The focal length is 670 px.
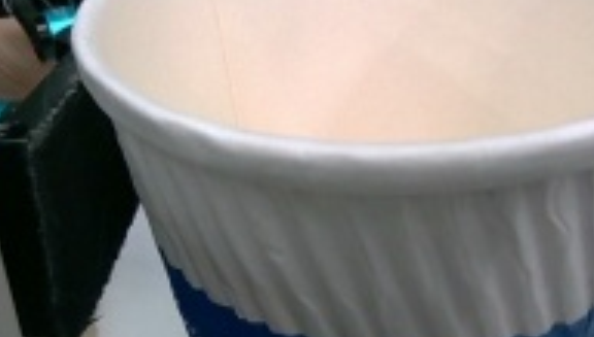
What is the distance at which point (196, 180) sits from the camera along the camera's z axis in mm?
62

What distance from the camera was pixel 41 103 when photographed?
82mm

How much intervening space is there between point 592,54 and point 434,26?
0.96 inches

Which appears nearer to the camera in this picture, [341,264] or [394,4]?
[341,264]

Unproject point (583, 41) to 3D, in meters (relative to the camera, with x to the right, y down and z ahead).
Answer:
(0.041, -0.018, 0.093)

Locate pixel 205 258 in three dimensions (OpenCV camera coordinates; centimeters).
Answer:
(-0.9, 0.9, 7.0)

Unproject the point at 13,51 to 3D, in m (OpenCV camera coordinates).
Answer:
(-0.124, -0.052, 0.296)

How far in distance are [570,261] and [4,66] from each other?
0.293m

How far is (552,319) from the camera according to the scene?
0.217 feet

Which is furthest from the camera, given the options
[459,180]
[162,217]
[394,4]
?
[394,4]

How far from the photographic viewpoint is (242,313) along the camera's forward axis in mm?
73

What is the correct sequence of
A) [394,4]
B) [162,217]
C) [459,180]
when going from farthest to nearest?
[394,4] > [162,217] > [459,180]

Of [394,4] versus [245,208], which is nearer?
[245,208]

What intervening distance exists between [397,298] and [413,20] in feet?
0.185

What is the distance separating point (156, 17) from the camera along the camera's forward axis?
94 millimetres

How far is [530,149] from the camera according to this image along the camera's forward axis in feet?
0.172

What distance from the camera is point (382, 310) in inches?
2.50

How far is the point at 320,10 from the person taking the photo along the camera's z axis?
0.341ft

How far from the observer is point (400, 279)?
0.198 ft

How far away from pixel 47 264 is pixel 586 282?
60 mm

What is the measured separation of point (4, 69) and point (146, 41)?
0.242 metres

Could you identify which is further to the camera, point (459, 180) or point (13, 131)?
point (13, 131)

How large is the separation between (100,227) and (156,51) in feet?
0.082
